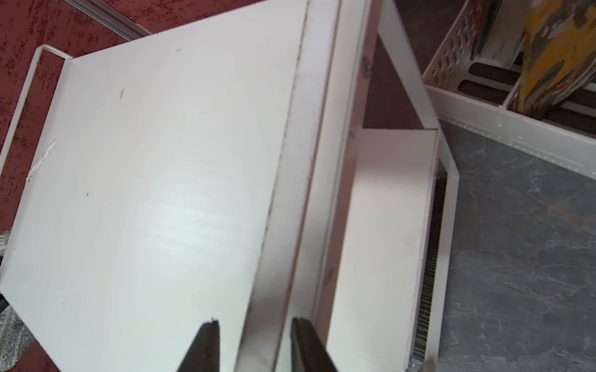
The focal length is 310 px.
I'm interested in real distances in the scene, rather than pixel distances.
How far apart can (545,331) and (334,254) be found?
1.155 feet

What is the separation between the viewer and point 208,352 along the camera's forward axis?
0.079 meters

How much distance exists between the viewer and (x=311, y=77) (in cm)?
9.8

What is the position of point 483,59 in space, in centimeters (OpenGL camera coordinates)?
(22.4, 14.8, -41.6)

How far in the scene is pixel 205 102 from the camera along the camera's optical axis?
15.4 centimetres

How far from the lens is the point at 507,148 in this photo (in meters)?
0.398

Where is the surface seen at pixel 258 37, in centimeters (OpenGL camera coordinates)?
(-2.0, 6.7, -14.5)

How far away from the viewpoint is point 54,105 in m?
0.253

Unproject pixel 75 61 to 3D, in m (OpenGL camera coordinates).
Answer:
(-0.202, 0.105, -0.250)

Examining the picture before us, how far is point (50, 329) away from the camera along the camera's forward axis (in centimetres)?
17.9

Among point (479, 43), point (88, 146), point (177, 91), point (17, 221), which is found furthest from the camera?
point (479, 43)

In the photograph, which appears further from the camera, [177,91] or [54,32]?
[54,32]

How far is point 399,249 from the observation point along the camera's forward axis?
267 mm

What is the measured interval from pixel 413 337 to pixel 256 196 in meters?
0.194

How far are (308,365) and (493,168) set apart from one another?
39.5cm

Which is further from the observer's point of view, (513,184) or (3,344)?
(513,184)

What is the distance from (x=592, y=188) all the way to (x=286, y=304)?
39.9 centimetres

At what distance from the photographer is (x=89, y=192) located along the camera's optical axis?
19.1 cm

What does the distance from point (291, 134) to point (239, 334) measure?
0.236ft

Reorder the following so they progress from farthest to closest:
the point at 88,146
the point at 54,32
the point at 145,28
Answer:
the point at 145,28, the point at 54,32, the point at 88,146

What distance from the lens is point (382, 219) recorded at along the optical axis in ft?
0.905

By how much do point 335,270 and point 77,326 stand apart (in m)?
0.155

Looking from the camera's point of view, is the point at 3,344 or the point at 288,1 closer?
the point at 288,1
